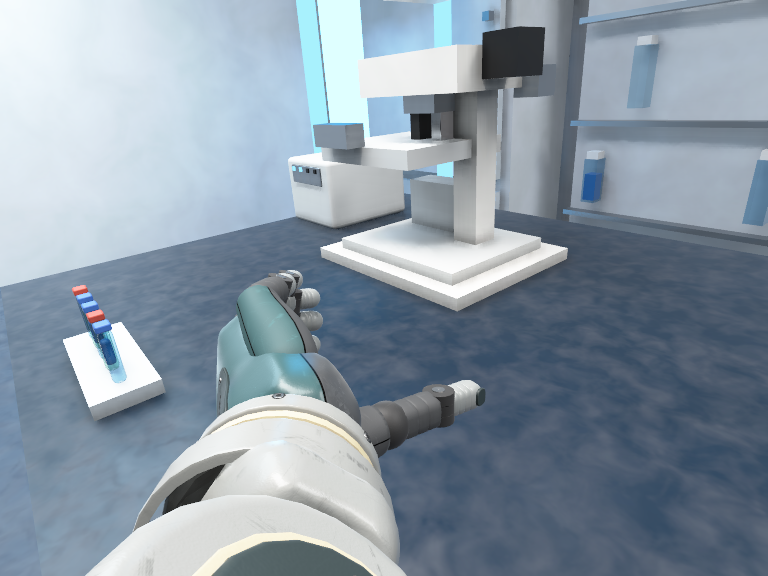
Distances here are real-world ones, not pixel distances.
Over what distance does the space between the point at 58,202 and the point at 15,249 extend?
0.323m

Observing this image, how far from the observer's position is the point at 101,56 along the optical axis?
2467 mm

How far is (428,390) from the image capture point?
9.51 inches

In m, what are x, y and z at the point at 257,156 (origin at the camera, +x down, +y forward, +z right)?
(-0.891, 3.152, -0.857)

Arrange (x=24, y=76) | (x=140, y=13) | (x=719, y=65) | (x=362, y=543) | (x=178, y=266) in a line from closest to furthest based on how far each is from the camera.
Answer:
(x=362, y=543) < (x=178, y=266) < (x=719, y=65) < (x=24, y=76) < (x=140, y=13)

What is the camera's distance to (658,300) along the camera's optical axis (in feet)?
2.988

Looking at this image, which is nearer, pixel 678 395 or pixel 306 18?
pixel 678 395

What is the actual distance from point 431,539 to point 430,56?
0.813m

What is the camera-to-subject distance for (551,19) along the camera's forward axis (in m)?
2.416

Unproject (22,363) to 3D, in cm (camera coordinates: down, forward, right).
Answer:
(13.8, 84.7, -65.8)

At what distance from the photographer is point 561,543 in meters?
0.450

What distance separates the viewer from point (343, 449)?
4.62 inches

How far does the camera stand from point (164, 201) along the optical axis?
285.3 cm

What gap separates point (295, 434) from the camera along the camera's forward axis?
11.4 centimetres

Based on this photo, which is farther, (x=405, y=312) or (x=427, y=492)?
(x=405, y=312)

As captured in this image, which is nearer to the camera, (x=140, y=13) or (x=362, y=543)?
(x=362, y=543)

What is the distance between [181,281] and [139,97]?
1.987 metres

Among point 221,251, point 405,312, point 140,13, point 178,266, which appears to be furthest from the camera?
point 140,13

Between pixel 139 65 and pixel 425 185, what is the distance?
220.2 cm

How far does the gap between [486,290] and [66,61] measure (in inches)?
102.13

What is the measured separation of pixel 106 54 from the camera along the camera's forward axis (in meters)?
2.478

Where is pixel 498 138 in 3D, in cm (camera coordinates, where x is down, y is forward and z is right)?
(-35.2, 109.6, 27.0)

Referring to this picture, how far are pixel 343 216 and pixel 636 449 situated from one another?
1.149 meters
